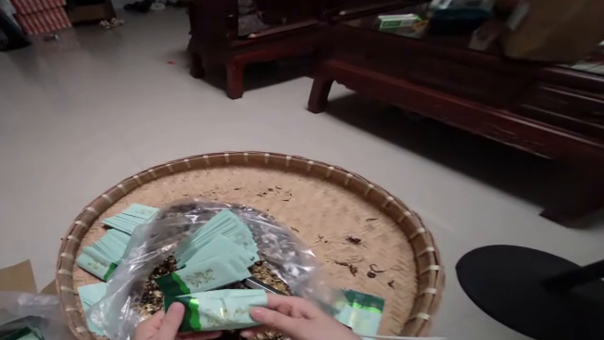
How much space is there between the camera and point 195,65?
2338mm

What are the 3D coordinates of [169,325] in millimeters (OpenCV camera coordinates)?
(-127, 211, 242)

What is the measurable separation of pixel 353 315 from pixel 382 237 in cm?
22.8

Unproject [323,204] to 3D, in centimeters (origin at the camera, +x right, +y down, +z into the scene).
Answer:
(4.6, 10.5, 71.3)

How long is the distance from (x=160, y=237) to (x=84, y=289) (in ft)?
0.75

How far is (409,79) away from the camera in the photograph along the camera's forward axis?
1.56 m

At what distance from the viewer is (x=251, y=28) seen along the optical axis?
6.298ft

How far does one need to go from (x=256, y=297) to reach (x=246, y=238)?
152 millimetres

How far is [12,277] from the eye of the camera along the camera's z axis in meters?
0.46

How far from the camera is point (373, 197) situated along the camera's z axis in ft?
2.27

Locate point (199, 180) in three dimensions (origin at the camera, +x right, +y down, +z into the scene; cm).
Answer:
(-26.3, 2.7, 74.4)

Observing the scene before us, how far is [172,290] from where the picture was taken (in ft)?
1.18

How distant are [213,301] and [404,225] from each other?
1.488ft

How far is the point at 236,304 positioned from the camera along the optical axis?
0.915ft

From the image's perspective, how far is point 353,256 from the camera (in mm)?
589

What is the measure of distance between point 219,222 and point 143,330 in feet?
0.75

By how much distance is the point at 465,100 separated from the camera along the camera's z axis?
1.46 metres
